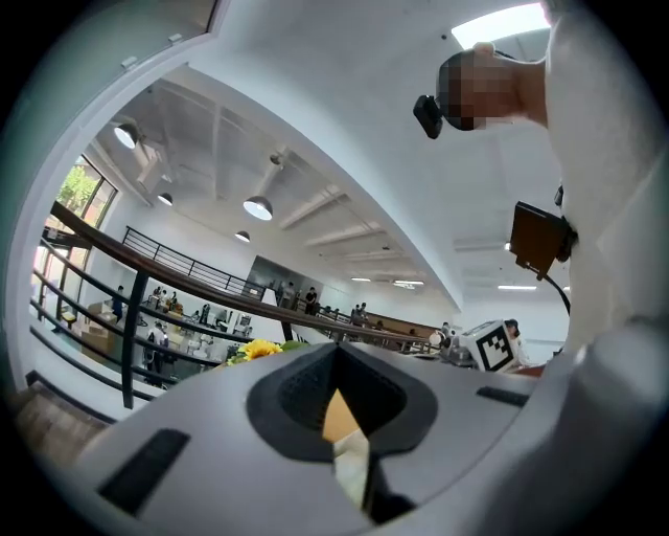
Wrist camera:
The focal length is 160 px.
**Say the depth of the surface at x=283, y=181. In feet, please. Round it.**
Maybe 11 ft.

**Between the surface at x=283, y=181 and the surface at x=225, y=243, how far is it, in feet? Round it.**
It comes to 11 ft.

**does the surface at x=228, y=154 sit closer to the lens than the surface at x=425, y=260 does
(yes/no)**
No

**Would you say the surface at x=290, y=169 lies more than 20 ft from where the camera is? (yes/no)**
No

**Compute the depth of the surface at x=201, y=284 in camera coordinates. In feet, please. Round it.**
Close to 2 ft.

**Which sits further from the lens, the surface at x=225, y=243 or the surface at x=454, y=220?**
The surface at x=225, y=243 is further away.

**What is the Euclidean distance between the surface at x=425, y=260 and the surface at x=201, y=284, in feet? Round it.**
They're about 8 ft apart.

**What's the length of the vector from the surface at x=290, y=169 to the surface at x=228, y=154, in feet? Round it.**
5 ft or so.

